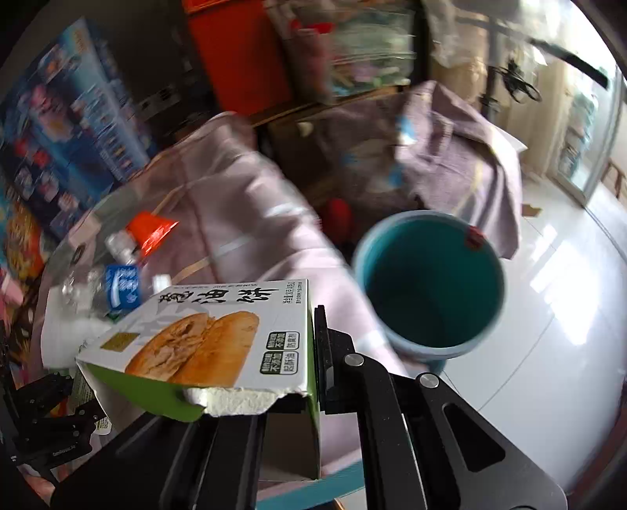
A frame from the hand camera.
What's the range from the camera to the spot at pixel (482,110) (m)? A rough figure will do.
0.48 m
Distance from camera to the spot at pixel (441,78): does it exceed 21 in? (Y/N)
Y
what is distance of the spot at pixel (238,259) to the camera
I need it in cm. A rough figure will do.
29 cm
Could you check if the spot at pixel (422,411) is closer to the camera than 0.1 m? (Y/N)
Y
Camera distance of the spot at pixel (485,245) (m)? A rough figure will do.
0.30 m
